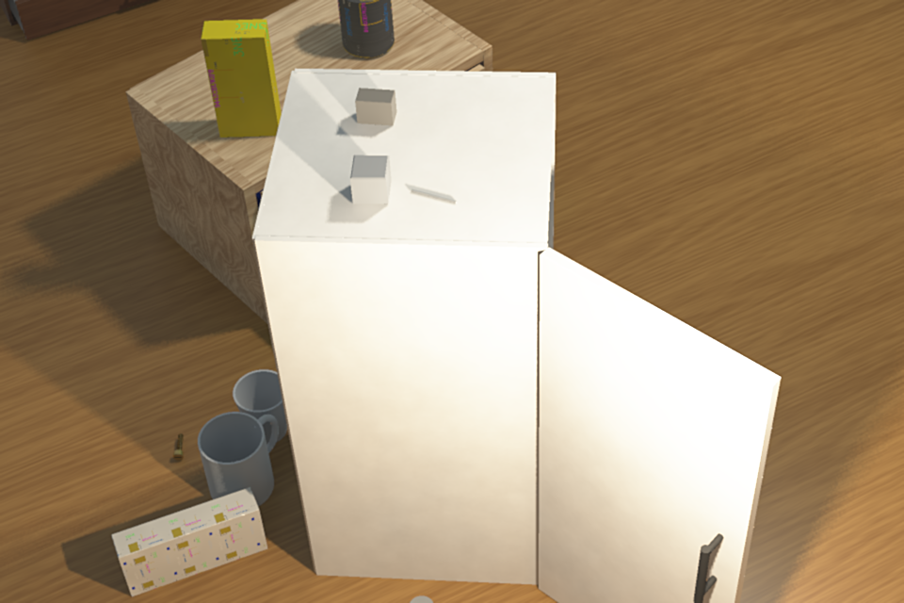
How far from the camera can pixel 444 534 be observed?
1960mm

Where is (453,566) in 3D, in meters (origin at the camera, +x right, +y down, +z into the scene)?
(0.002, 0.349, 2.012)

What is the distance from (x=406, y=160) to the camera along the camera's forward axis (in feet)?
5.49

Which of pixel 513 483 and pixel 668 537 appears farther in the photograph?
pixel 513 483

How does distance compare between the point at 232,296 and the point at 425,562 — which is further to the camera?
the point at 232,296

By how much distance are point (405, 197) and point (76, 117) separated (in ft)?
4.21

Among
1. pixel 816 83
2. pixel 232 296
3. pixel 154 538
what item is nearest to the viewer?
pixel 154 538

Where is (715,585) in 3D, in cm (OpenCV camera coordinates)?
(29.5, 31.9, 171.4)

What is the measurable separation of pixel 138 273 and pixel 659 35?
106.4cm

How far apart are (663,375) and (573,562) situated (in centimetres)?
45.0

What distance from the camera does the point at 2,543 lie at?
6.913ft

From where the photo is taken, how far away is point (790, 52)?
9.133ft

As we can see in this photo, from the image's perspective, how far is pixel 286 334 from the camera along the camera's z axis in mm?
1699

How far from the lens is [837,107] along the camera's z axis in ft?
8.77

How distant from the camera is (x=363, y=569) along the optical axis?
6.671 feet

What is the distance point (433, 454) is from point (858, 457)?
2.205 feet

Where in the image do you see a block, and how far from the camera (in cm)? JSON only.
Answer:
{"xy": [376, 106], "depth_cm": 169.7}

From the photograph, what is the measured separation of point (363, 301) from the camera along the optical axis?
1.65 meters
